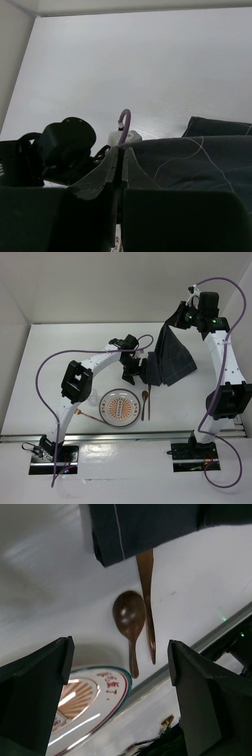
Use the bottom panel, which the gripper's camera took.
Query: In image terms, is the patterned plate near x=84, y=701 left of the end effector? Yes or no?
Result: yes
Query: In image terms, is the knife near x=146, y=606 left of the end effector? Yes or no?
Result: no
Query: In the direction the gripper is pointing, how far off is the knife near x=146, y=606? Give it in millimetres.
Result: about 67 millimetres
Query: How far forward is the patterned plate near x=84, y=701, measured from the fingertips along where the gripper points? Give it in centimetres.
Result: about 1.6 centimetres
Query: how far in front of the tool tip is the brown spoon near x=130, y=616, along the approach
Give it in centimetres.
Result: about 4.7 centimetres
